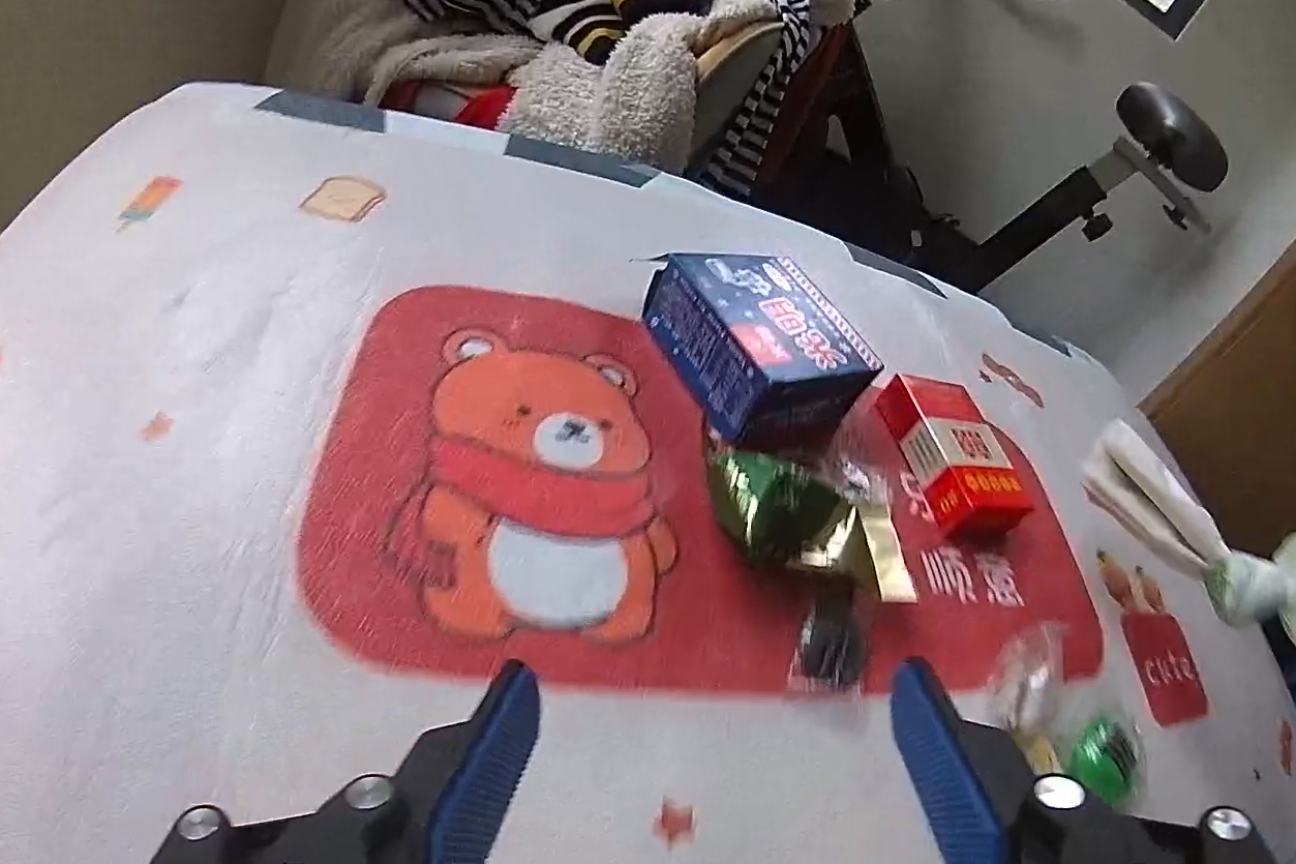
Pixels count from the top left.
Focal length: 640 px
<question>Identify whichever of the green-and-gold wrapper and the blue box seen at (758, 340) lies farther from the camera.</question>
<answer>the blue box</answer>
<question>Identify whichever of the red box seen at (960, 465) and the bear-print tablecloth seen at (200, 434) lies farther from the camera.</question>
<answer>the red box</answer>
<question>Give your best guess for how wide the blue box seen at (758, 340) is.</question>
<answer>115 millimeters</answer>
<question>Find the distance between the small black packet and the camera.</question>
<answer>229 millimeters</answer>
